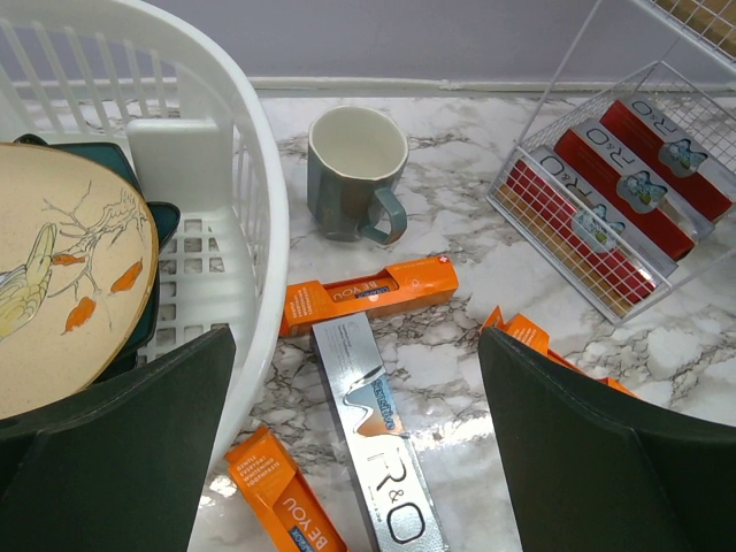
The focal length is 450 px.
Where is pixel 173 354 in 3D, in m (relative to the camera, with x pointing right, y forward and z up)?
(-0.052, 0.117, -0.019)

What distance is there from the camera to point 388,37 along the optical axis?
541 mm

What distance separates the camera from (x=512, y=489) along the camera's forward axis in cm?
11.6

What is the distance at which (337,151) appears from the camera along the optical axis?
388 millimetres

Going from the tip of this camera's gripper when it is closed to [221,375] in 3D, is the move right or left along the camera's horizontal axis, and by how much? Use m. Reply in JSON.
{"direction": "left", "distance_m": 0.040}

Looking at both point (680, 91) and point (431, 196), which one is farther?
point (680, 91)

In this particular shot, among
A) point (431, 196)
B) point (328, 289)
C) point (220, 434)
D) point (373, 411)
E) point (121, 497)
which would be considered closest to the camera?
point (121, 497)

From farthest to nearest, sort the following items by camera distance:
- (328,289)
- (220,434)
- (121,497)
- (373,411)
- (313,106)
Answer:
1. (313,106)
2. (328,289)
3. (373,411)
4. (220,434)
5. (121,497)

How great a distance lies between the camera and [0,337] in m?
0.296

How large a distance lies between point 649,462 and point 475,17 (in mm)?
601

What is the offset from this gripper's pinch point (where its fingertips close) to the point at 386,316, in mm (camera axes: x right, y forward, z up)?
(21, 274, -14)

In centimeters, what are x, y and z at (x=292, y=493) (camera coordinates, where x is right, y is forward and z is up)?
(-5.7, 32.4, -15.4)

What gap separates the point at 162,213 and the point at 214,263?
2.81 inches

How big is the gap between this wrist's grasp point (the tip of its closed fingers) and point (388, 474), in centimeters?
21.1

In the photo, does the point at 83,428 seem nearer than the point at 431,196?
Yes

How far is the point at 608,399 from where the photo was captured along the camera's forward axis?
8.5 centimetres

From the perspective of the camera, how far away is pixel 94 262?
0.324 meters

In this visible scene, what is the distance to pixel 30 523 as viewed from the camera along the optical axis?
64 millimetres

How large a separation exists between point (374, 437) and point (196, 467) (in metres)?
0.229

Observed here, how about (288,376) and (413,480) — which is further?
(288,376)

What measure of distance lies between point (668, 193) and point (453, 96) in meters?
0.284

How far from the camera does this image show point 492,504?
362mm

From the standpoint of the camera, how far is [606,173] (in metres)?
0.505

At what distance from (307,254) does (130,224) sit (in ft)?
0.526

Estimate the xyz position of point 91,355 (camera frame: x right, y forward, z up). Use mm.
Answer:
(-185, 295, -49)

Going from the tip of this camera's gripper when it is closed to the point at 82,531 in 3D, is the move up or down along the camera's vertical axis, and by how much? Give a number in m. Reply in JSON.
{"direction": "down", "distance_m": 0.023}

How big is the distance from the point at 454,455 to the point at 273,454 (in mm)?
152
